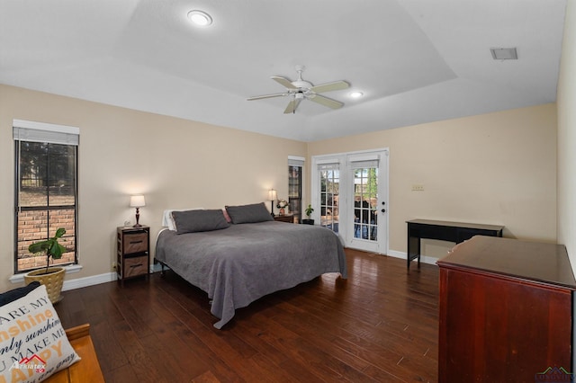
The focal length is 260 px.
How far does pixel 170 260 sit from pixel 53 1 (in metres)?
2.75

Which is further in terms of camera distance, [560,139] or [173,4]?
[560,139]

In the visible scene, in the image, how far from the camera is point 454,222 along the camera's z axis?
416 centimetres

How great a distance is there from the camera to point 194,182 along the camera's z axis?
454cm

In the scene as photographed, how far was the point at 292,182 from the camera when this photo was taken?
20.5 ft

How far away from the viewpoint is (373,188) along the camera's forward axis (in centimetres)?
527

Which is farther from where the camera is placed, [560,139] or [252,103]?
[252,103]

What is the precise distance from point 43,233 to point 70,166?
0.89m

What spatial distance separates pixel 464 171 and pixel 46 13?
5.28 meters

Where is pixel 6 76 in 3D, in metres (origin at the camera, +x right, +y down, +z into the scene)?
(-3.09, -1.26, 2.86)

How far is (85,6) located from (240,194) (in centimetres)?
353

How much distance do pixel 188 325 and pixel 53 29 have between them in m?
2.93

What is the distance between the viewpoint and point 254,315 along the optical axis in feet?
8.82

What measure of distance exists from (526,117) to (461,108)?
2.58 feet

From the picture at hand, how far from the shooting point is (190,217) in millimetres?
3840

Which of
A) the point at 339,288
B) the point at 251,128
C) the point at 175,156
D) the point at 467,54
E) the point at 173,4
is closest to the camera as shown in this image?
the point at 173,4

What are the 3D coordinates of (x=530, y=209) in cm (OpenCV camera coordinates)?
(332, 25, 357)

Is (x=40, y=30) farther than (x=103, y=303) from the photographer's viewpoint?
No

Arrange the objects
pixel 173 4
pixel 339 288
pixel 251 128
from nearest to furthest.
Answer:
pixel 173 4, pixel 339 288, pixel 251 128

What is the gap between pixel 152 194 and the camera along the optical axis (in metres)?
4.05

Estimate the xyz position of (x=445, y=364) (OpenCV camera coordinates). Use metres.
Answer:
(0.87, 0.96, 1.44)

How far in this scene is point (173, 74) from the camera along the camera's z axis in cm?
342

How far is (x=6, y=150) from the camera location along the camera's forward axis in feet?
9.71
